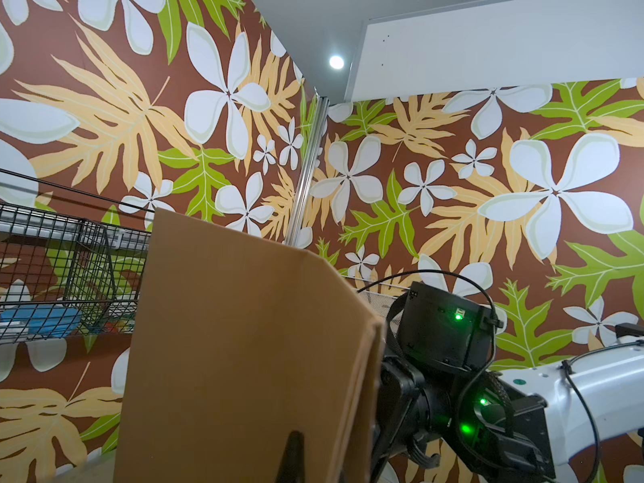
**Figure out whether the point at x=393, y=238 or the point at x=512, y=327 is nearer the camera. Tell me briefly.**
It looks like the point at x=512, y=327 is nearer.

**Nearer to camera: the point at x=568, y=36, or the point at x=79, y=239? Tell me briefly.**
The point at x=79, y=239 is closer.

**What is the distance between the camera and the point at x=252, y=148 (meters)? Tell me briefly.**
0.676 m.

